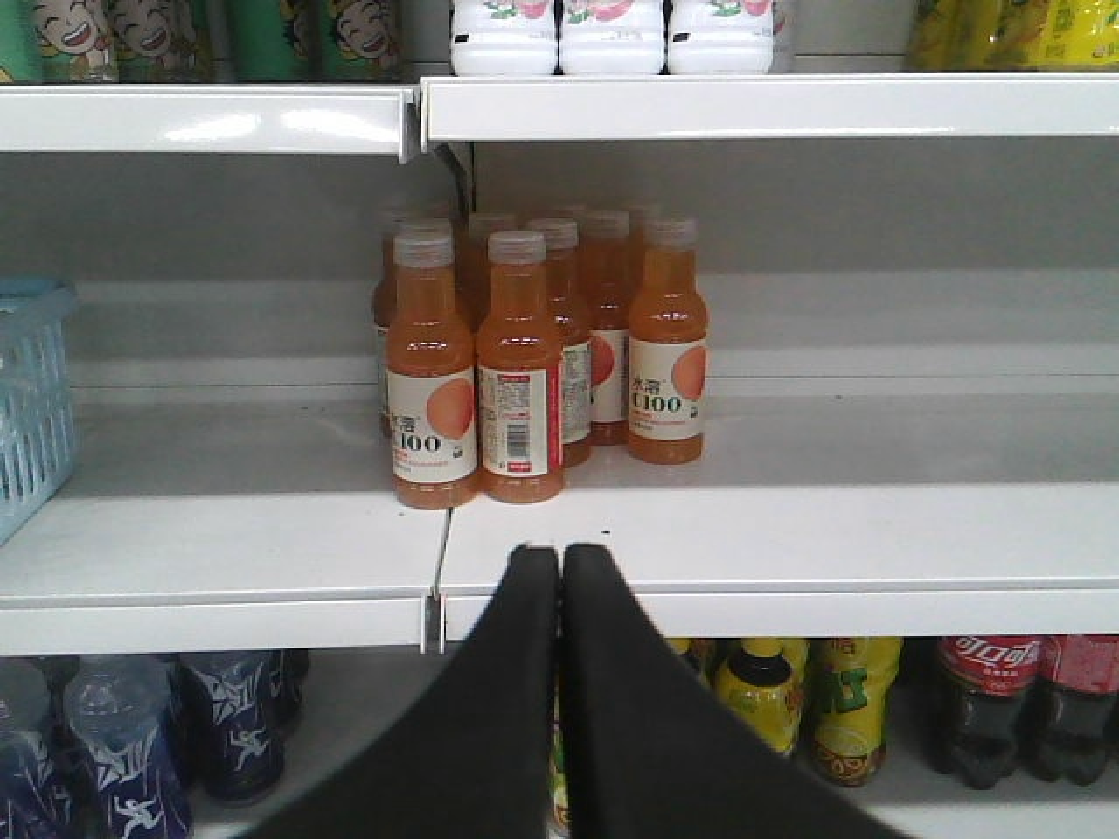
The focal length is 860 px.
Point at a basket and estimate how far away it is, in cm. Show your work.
Pixel: (37, 409)
Opposite edges: (38, 280), (38, 507)
Apparent size = 507 - 280 = 227 px
Real size: about 16.9 cm
Distance from the camera = focal length * real size / apparent size = 860 * 16.9 / 227 = 64.0 cm
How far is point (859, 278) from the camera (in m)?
0.840
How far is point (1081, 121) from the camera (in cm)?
43.8
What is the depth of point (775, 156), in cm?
80.2
